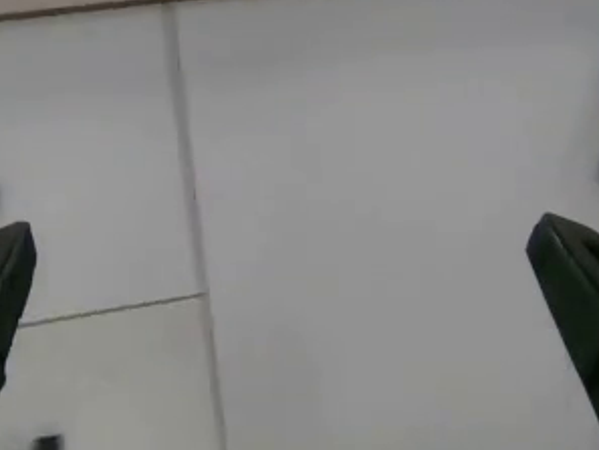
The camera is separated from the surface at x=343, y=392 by 59.8 centimeters.
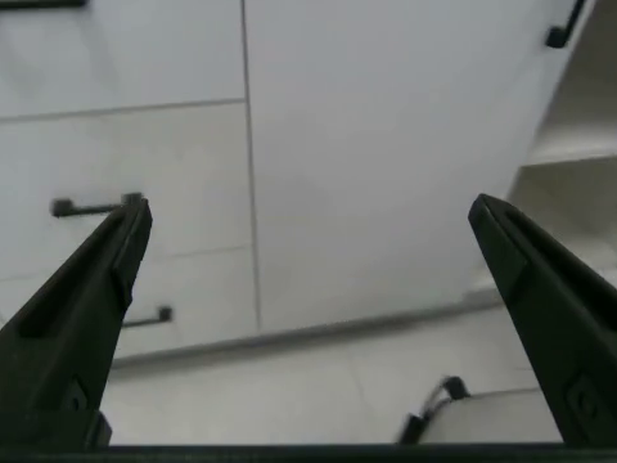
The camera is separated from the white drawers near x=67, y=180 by 47.7 centimeters.
